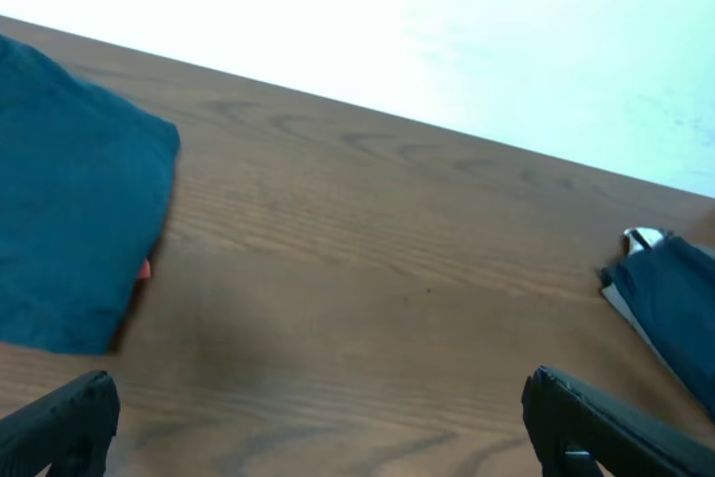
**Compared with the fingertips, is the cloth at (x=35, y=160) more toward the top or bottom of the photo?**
Top

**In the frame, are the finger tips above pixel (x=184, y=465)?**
Yes

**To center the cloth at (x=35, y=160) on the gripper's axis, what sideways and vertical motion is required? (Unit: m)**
Left by 0.245 meters and down by 0.028 meters

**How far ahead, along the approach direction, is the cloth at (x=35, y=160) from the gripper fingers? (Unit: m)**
0.284 meters

